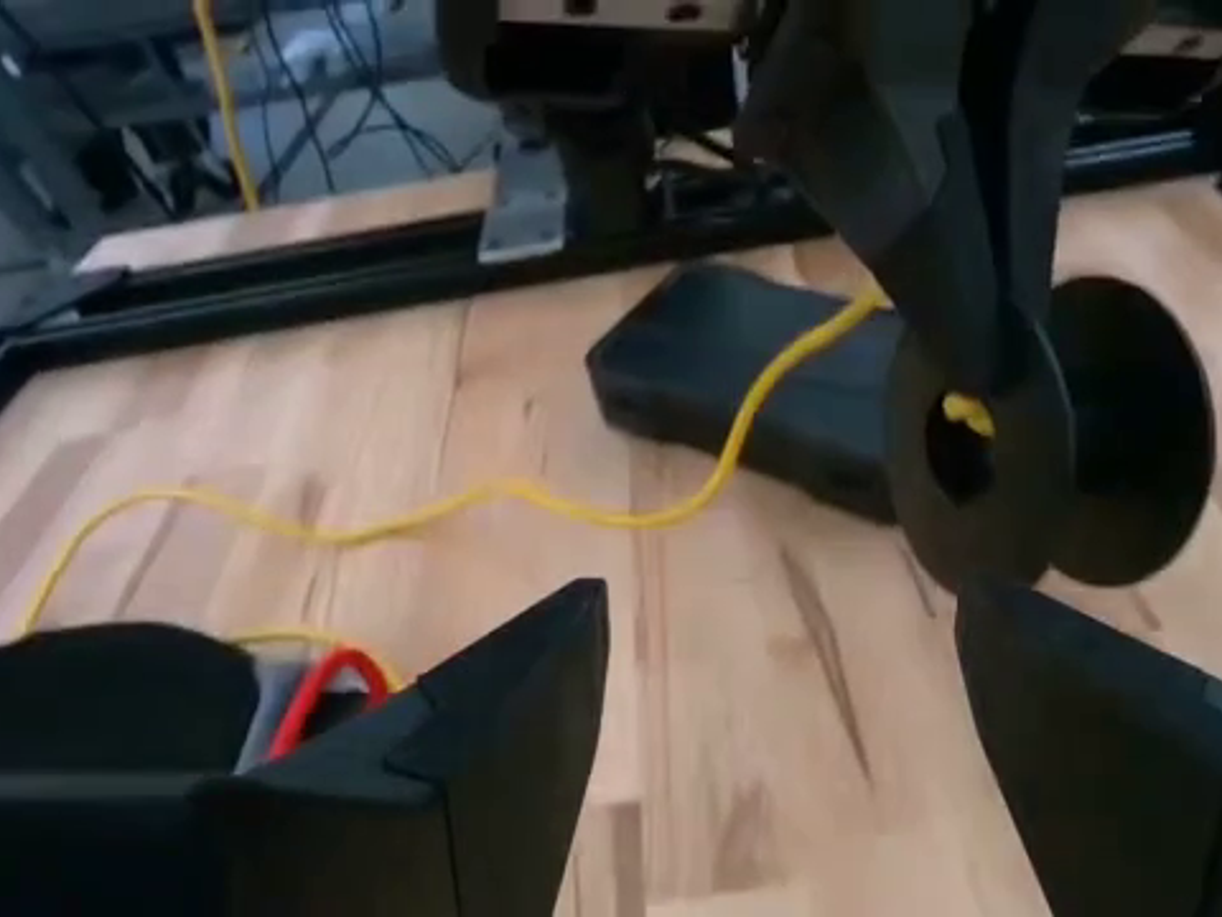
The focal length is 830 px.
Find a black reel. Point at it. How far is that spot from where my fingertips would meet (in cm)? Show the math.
Where the fingertips would meet: at (796, 610), depth ≈ 11.0 cm
Black reel: at (1022, 495), depth ≈ 15.2 cm
Ahead = object depth - fingertip depth = 15.2 - 11.0 = 4.2 cm
Right of the fingertips ≈ 4.6 cm
Down from the fingertips ≈ -1.4 cm
Straight-line distance = sqrt(ahead^2 + right^2 + down^2) = sqrt(4.2^2 + 4.6^2 + (-1.4)^2) = 6.4 cm
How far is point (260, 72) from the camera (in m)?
2.035
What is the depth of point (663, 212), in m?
0.484
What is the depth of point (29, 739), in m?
0.276
